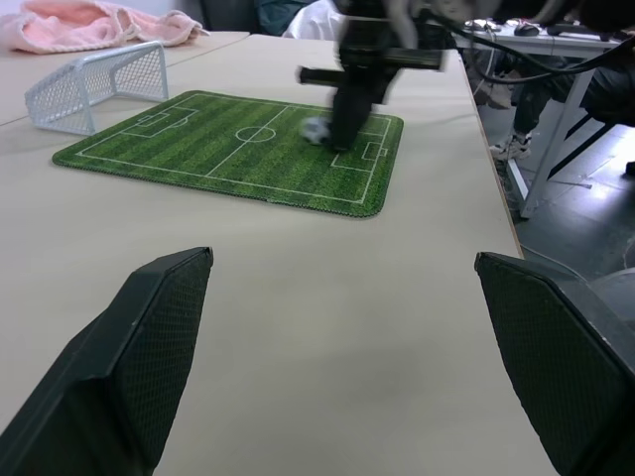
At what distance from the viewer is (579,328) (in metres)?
0.063

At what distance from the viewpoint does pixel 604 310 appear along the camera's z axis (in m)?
0.065

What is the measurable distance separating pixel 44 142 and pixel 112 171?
0.084 m

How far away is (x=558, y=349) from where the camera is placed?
0.223 feet

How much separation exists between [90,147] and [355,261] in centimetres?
21.9

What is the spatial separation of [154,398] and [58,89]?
0.317m

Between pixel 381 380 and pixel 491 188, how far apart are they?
0.177m

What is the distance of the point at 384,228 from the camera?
0.214m

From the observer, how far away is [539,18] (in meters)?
0.318

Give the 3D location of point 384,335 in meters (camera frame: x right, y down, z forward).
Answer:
(0.026, 0.037, 0.149)

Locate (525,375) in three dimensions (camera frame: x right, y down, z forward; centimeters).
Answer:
(4.2, 2.8, 7.8)

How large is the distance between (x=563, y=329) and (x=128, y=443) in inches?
2.94

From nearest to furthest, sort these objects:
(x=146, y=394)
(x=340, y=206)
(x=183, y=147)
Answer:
(x=146, y=394), (x=340, y=206), (x=183, y=147)

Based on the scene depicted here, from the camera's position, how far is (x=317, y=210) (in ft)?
0.743

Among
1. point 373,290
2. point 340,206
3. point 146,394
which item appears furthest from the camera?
point 340,206

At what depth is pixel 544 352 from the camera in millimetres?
72

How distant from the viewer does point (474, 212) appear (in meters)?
0.230

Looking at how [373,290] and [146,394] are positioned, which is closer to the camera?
[146,394]

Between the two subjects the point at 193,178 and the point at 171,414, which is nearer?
the point at 171,414

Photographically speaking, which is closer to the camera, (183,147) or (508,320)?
(508,320)

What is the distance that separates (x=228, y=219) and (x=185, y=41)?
551mm

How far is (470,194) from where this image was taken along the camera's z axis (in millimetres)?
249

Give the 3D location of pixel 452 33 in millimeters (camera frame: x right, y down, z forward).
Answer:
(110, -167, 313)
